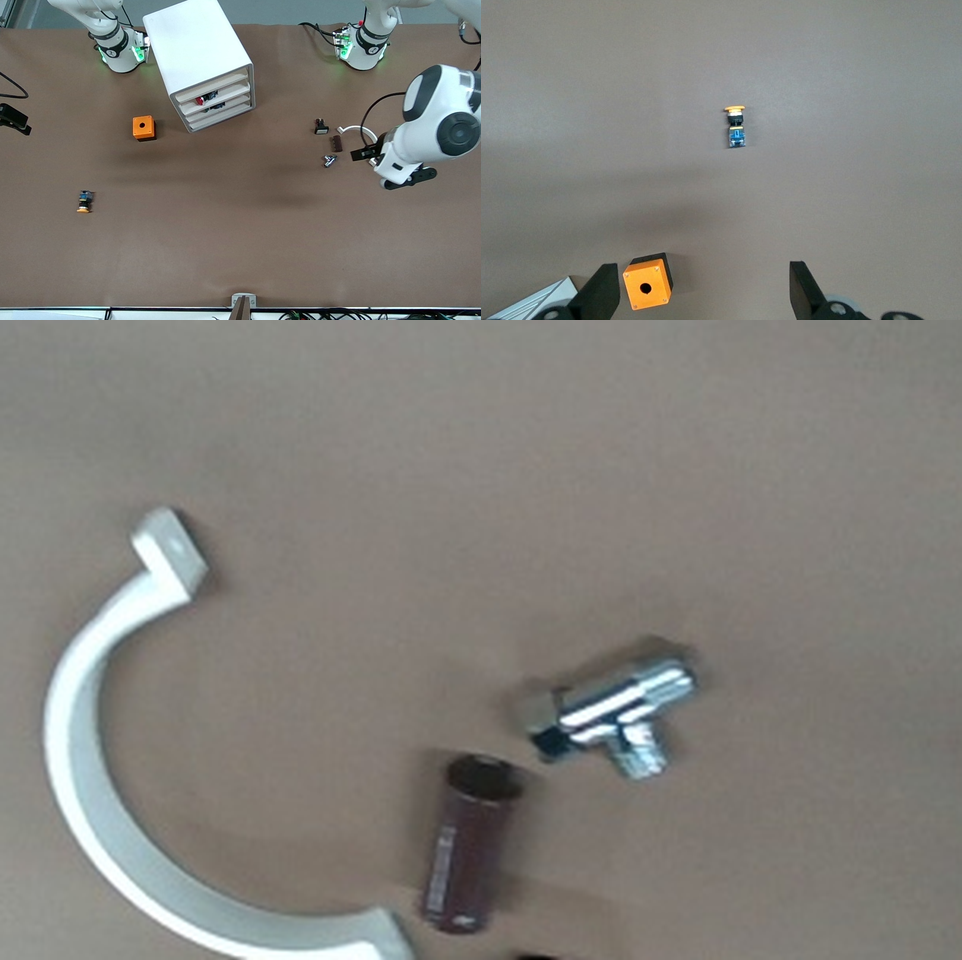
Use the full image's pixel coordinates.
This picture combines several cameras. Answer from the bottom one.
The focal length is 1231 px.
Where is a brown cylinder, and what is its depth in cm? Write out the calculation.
Position in the image: (466, 841)
Endpoints: (455, 932), (488, 757)
Size in the image = √((488 - 455)² + (932 - 757)²) = 178 px
Actual size ≈ 6.6 cm
Depth = focal length × actual size / size in the image = 1231 × 6.6 / 178 = 45.6 cm
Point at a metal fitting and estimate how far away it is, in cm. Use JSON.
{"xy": [618, 707], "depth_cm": 41.5}
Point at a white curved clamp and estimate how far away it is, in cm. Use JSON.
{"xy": [105, 825], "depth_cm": 47.0}
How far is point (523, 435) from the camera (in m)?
0.40
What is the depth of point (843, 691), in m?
0.42
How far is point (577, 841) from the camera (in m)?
0.46
